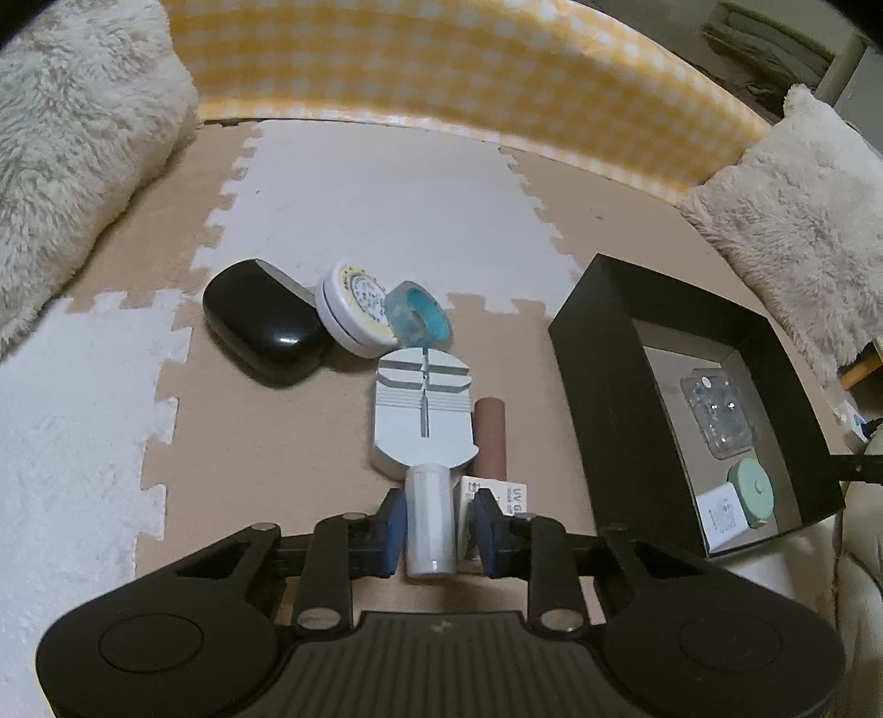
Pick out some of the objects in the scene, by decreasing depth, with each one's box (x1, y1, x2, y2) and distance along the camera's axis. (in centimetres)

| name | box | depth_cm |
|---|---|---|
| clear plastic case | [681, 369, 753, 460] | 27.9 |
| round green container | [728, 458, 775, 528] | 23.4 |
| teal tape roll | [384, 281, 453, 350] | 21.1 |
| black open box | [549, 255, 870, 556] | 21.0 |
| brown cylinder | [471, 397, 507, 481] | 20.5 |
| small white box | [696, 482, 749, 552] | 19.9 |
| black computer mouse | [203, 259, 333, 386] | 18.5 |
| small white box | [454, 476, 528, 573] | 17.4 |
| white cylindrical tube | [405, 464, 455, 577] | 14.9 |

